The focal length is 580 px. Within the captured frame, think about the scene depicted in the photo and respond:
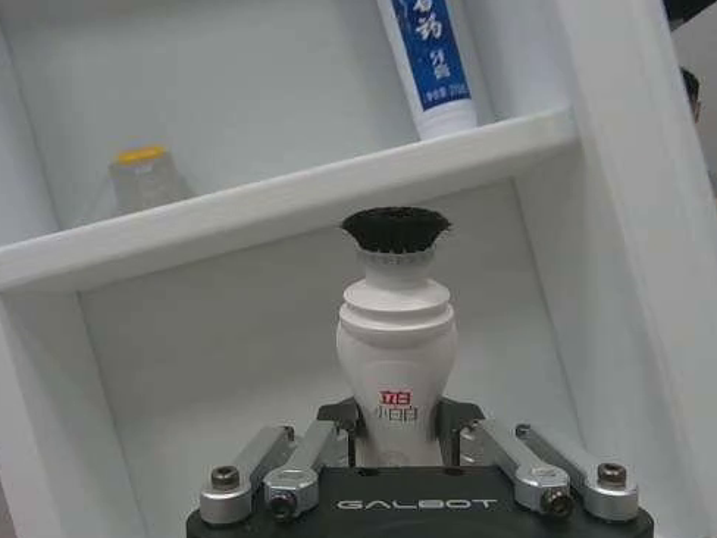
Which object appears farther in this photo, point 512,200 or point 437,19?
point 512,200

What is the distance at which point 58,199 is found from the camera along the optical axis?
0.324 meters

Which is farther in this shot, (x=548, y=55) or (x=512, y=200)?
(x=512, y=200)

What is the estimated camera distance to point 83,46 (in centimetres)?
32.2

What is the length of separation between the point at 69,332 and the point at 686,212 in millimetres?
302

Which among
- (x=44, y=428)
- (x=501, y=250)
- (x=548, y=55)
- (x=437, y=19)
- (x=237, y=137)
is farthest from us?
(x=501, y=250)

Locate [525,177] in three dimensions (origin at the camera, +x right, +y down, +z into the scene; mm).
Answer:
(99, -54, 345)

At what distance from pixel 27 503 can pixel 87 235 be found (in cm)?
11.0

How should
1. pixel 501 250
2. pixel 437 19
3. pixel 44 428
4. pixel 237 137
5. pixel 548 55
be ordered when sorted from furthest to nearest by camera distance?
1. pixel 501 250
2. pixel 237 137
3. pixel 437 19
4. pixel 548 55
5. pixel 44 428

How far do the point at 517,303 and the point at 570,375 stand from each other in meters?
0.054

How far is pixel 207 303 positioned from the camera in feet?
1.104

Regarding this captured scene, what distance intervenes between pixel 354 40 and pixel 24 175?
7.48 inches

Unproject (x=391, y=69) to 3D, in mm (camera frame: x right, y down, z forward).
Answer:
(19, -113, 333)

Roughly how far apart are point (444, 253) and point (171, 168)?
16.6 cm

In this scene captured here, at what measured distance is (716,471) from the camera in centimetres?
24.7

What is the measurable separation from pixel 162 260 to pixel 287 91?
4.68 inches

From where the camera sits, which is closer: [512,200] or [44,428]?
[44,428]

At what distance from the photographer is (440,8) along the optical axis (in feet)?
0.994

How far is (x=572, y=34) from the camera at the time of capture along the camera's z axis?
9.82 inches

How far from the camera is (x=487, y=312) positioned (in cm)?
36.0

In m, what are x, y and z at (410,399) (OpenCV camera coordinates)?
(0.018, 0.044, 0.196)

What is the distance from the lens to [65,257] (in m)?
0.243

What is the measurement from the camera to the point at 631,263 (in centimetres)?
25.1
